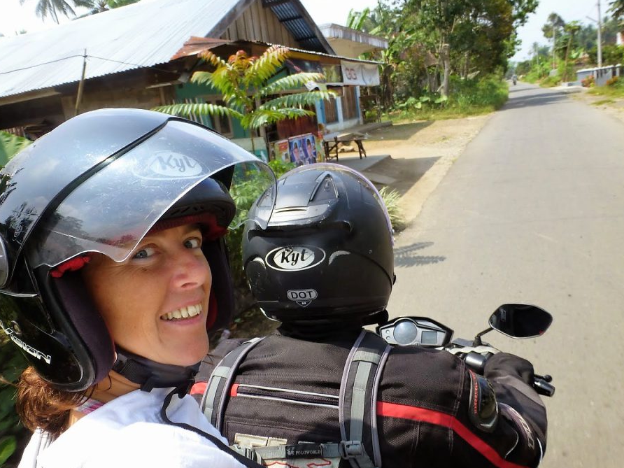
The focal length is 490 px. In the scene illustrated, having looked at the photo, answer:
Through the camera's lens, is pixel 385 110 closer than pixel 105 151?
No

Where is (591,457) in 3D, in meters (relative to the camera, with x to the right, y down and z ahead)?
(1.38, 1.11, 2.43)

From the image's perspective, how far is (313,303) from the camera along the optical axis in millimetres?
1500

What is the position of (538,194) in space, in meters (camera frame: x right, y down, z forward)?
(3.63, -0.64, 7.87)

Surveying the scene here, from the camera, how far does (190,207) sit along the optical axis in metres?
1.17

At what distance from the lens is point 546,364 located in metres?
3.29

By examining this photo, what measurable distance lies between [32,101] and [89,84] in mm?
2092

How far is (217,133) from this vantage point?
132 centimetres

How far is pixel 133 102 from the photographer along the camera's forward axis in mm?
7783

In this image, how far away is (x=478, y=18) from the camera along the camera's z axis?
89.7ft

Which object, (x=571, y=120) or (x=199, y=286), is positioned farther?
(x=571, y=120)

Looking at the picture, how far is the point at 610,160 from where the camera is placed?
9716 mm

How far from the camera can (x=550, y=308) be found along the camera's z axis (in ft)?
13.4

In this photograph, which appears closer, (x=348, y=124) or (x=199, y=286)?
(x=199, y=286)

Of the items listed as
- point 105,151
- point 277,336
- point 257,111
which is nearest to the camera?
point 105,151

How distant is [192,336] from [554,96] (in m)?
37.4

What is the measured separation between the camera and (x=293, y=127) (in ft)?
40.7

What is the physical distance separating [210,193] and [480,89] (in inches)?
1292

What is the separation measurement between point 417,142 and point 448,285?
13.4 meters

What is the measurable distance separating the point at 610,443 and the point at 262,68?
4.71 metres

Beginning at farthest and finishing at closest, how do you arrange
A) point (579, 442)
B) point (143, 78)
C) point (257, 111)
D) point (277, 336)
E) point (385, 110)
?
point (385, 110)
point (143, 78)
point (257, 111)
point (579, 442)
point (277, 336)

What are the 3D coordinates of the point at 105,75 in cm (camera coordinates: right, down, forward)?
(-299, -230, 698)

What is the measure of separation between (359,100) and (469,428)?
961 inches
